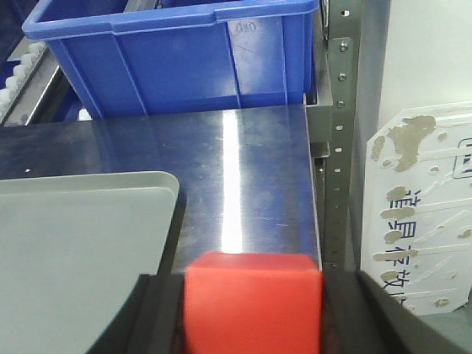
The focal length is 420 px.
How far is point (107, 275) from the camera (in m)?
0.384
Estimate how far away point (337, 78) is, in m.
0.698
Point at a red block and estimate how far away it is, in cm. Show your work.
Pixel: (252, 305)
Edges: (184, 327), (319, 330)
Size in the image = sqrt((319 - 184)^2 + (330 - 327)^2) = 135 px
Actual size: about 3.1 cm
Depth = focal length * actual size / size in the image = 420 * 3.1 / 135 = 9.6 cm
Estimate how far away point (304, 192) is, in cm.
43.8
